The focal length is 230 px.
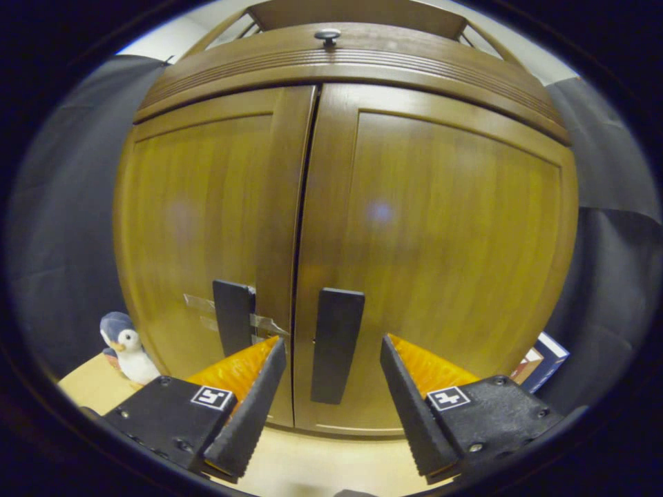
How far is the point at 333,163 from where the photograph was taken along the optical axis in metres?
0.15

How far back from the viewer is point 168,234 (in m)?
0.18

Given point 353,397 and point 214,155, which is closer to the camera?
point 214,155

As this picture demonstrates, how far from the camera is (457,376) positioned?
79mm

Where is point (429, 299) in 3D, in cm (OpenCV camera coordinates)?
(8.1, 4.7, 16.5)

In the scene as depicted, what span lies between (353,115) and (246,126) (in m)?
0.09

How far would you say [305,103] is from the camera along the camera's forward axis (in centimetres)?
14.6

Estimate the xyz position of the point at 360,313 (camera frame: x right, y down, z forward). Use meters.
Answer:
(0.020, 0.050, 0.145)

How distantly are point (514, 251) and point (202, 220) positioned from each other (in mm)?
280

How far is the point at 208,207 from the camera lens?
17.1 cm

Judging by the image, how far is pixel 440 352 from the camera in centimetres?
17.5

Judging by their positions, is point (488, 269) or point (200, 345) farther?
point (200, 345)

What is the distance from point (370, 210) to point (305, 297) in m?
0.10

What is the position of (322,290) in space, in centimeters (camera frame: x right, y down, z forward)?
(-0.6, 3.2, 14.6)

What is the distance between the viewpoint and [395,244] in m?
0.16

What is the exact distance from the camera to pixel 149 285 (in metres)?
0.20

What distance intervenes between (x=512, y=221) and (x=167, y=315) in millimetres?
382

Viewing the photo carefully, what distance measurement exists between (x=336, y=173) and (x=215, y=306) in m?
0.15

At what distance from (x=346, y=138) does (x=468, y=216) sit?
116 mm

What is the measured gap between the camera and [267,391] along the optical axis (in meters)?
0.09
